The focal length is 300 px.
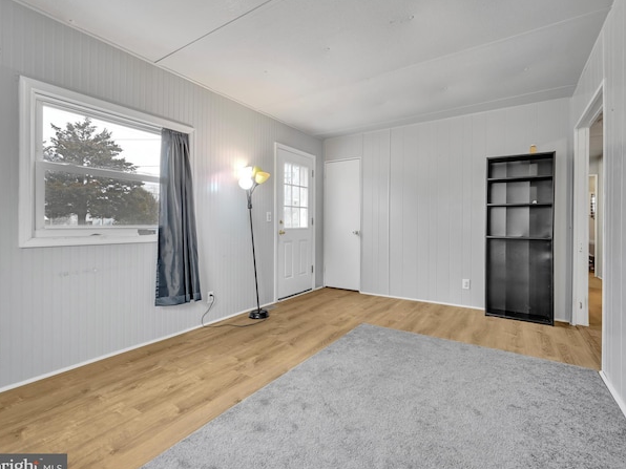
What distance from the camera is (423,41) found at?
2370mm

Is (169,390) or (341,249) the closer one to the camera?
(169,390)

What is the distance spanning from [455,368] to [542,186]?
103 inches

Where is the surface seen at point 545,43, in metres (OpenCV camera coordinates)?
(1.89, -1.56, 2.36)

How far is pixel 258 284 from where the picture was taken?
13.2 ft

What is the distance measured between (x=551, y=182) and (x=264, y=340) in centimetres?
365

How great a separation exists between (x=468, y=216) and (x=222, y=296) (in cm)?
330

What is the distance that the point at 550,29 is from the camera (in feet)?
7.19

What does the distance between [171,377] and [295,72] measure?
9.45 ft

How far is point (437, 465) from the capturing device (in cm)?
140

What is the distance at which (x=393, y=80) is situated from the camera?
3044mm

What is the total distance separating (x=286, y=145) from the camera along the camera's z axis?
4467mm

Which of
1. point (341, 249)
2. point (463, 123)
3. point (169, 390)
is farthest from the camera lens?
point (341, 249)

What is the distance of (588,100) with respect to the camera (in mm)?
2576

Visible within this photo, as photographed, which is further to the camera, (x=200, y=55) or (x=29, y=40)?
(x=200, y=55)

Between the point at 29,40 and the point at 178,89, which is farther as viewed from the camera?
the point at 178,89

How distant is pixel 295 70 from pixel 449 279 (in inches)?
127

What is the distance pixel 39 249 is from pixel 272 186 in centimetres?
257

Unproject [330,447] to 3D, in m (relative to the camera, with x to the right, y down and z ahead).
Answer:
(0.09, 1.06, 1.52)

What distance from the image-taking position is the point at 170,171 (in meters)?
2.97

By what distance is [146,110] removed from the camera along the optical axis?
110 inches

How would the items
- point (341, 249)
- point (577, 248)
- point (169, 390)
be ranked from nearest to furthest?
point (169, 390)
point (577, 248)
point (341, 249)

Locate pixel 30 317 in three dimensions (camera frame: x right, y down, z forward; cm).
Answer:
(-198, 58, 219)
